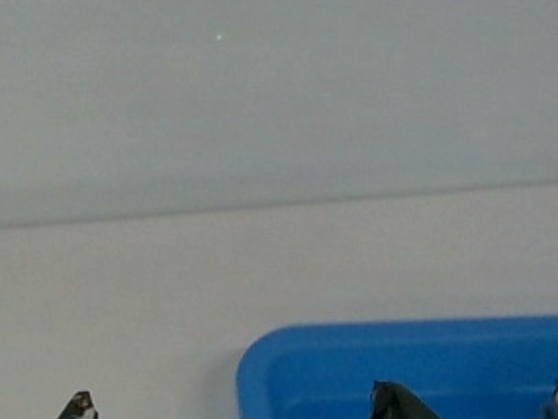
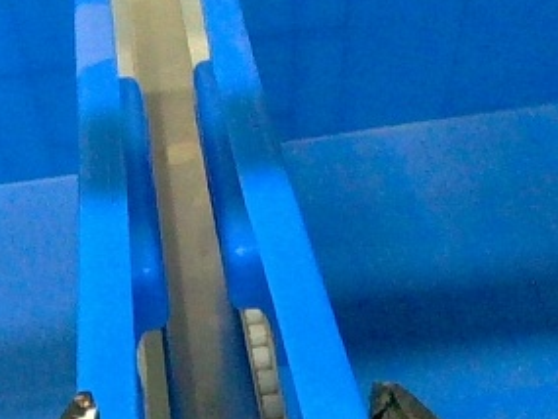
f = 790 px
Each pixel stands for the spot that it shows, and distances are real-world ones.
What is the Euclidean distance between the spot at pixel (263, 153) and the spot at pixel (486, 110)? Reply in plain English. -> approx 11.1 inches
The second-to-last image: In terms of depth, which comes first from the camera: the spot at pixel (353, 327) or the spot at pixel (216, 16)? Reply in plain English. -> The spot at pixel (353, 327).
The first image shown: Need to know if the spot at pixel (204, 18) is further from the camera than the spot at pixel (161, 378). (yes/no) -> Yes.
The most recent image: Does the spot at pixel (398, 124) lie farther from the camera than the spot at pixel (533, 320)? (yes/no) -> Yes.
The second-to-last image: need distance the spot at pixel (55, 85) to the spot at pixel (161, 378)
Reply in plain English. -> Looks like 7.5 inches.
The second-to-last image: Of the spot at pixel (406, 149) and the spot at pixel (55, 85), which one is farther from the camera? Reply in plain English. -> The spot at pixel (406, 149), I'd say.
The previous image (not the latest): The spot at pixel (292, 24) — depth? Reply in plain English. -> It's about 19.1 inches away.
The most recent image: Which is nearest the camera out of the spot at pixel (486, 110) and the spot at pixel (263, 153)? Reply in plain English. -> That would be the spot at pixel (263, 153).
